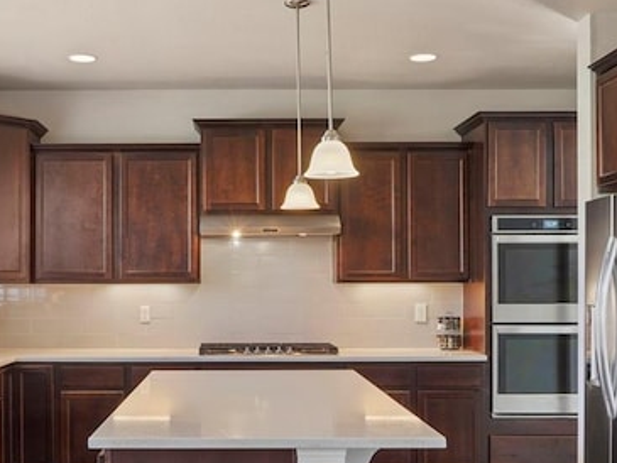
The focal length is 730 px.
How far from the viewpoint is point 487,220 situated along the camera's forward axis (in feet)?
16.0

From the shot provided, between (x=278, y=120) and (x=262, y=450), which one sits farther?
(x=278, y=120)

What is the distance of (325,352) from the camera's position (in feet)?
16.0

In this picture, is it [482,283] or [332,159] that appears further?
[482,283]

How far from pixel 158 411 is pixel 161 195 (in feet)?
8.38

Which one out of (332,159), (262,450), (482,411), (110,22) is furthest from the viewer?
(482,411)

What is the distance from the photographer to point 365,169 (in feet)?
16.6

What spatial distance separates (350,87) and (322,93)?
0.22 metres

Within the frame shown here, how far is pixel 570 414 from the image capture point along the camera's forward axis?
188 inches

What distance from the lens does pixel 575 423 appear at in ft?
15.7

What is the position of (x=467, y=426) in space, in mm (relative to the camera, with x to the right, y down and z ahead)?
(1009, 1254, 4759)

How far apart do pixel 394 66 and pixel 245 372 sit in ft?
7.61

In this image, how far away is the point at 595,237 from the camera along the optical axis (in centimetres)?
364

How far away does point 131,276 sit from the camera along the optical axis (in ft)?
16.0

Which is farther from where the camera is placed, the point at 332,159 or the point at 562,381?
the point at 562,381

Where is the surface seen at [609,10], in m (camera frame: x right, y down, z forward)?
(1.51, -1.11, 3.98)

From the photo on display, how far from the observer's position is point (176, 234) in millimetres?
4899

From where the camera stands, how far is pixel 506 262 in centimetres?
481

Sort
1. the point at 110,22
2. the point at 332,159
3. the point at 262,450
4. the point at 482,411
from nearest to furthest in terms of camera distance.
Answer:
the point at 262,450 < the point at 332,159 < the point at 110,22 < the point at 482,411

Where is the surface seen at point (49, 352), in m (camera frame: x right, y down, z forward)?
(-1.74, 0.81, 4.74)

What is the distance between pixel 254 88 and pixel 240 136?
22.3 inches

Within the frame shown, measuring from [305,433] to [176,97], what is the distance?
3570 millimetres

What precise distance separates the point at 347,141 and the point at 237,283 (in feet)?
4.21
